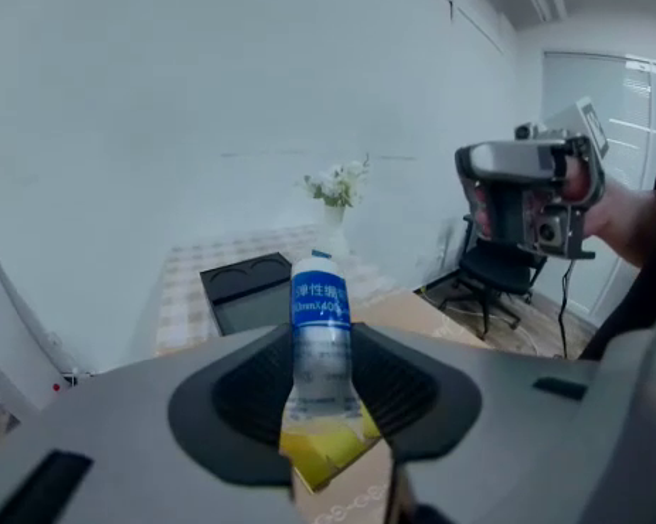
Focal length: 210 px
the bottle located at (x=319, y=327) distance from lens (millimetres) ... 115
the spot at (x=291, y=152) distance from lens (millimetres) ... 741
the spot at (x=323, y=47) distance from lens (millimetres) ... 570
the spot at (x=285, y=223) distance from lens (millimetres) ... 872
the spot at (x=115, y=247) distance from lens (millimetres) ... 582
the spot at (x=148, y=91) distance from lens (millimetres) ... 400
